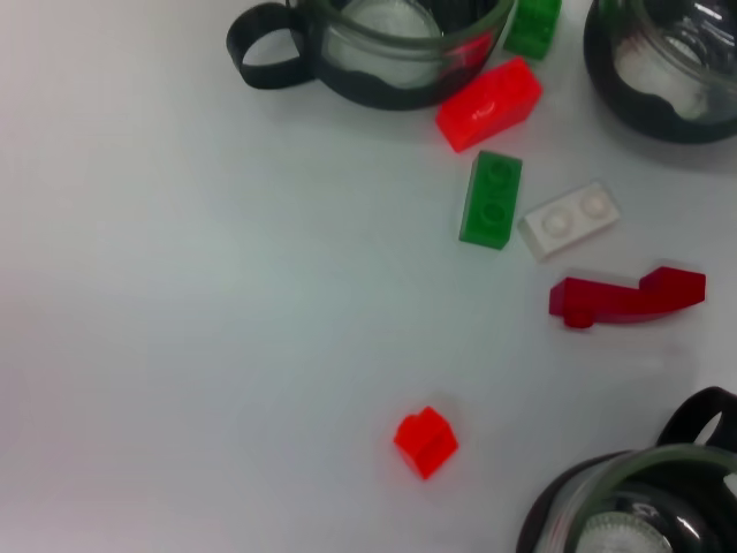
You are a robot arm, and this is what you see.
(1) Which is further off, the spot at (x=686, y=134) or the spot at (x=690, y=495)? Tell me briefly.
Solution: The spot at (x=686, y=134) is further away.
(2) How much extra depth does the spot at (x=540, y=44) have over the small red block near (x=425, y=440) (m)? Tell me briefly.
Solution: 0.04 meters behind.
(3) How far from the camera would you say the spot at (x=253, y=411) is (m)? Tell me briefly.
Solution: Depth: 0.22 meters.
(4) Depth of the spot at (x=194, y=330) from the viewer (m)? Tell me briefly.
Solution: It's about 0.23 meters away.
